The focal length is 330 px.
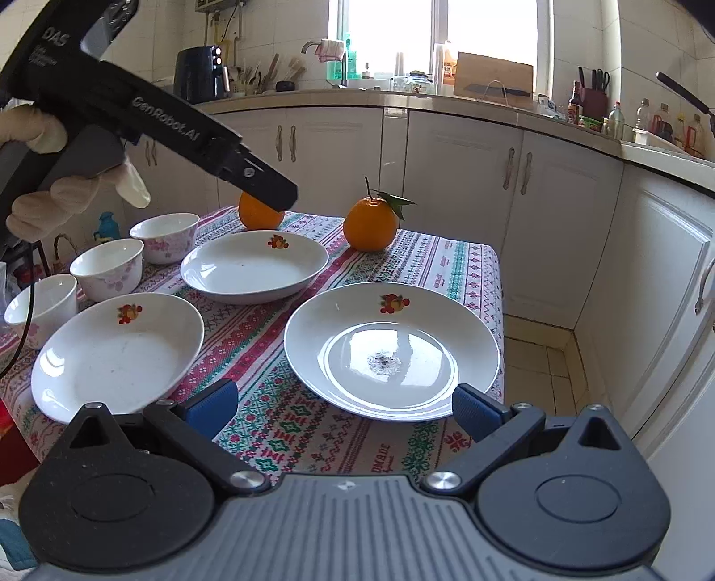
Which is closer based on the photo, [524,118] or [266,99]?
[524,118]

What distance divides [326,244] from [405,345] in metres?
0.266

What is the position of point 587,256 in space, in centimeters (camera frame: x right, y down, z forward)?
(85.3, -17.9, 93.9)

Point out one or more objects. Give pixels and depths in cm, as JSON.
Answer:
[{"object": "stained plate", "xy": [391, 349], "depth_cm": 30.2}, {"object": "tiled floor", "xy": [540, 358], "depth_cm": 111.2}]

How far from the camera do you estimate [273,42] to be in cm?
134.9

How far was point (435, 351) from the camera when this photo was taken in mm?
302

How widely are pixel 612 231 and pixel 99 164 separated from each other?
1268 millimetres

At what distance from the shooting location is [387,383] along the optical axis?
0.265m

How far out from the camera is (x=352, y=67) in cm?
134.5

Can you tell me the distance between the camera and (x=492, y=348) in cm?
26.5

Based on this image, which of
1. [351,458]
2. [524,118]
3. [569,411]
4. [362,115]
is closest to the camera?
[351,458]

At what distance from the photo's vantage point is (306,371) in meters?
0.248

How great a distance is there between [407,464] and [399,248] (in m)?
0.378

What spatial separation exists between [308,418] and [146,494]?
20.0cm

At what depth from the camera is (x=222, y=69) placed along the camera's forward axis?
1.172m

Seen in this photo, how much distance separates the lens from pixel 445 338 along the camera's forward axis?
0.311 m

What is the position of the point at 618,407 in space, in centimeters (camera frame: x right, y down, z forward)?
(70.5, 25.9, 61.5)

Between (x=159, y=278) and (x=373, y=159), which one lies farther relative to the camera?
(x=373, y=159)
